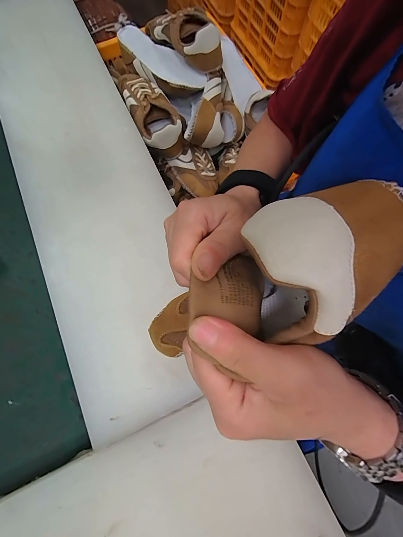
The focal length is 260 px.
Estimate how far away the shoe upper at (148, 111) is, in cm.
57.8
